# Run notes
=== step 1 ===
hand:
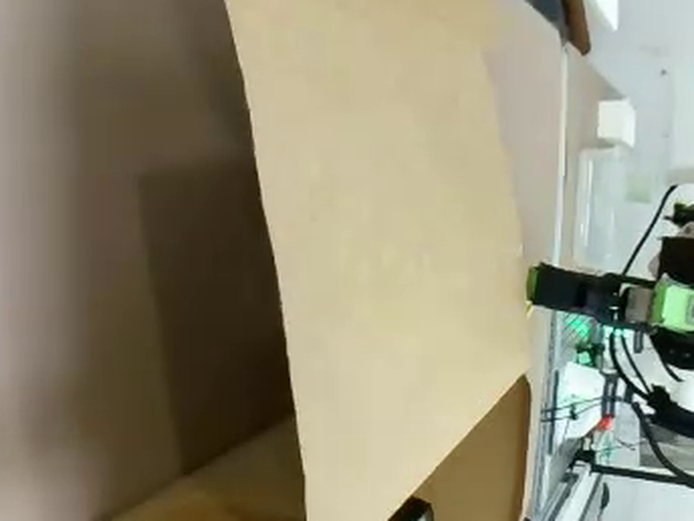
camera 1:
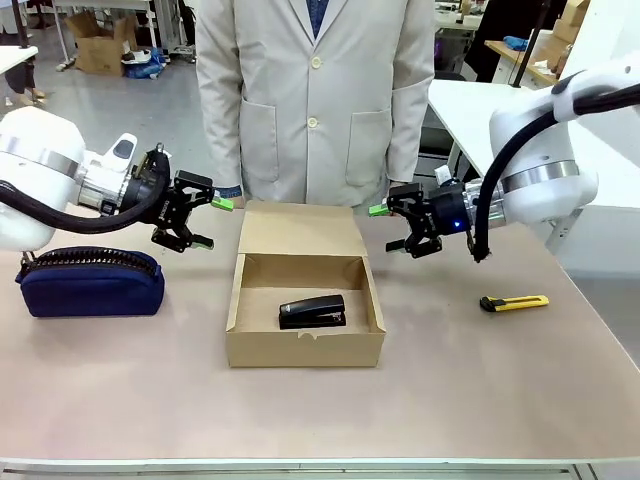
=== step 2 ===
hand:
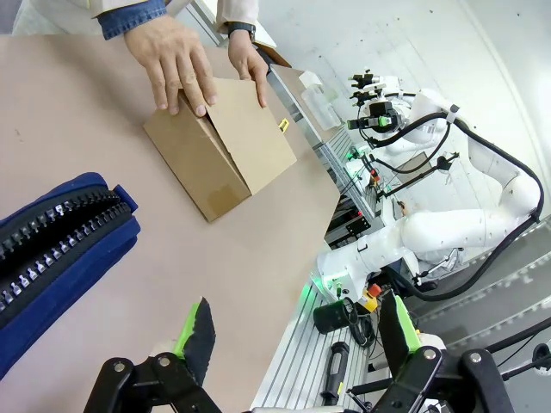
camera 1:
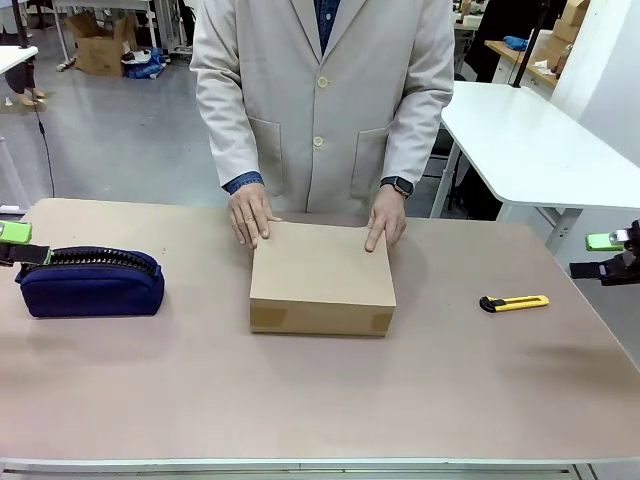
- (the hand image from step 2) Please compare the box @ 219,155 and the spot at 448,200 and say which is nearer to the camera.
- The box @ 219,155 is the nearer one.
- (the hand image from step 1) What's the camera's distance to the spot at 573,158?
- 66 in, roughly.
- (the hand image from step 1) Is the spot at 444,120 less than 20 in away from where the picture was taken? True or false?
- true
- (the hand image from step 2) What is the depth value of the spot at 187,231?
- Approximately 16 in.
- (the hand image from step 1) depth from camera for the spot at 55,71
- I'd say 8 in.
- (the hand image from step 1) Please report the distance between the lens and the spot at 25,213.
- Roughly 8 in from the viewpoint.
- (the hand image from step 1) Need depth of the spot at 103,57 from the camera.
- 9 in, roughly.
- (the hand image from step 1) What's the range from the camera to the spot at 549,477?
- Its depth is about 73 in.
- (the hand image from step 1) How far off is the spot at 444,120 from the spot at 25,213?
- roughly 7 in
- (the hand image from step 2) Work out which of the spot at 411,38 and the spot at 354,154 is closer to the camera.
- The closer one is the spot at 354,154.
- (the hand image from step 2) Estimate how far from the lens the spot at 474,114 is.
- Depth: 109 in.
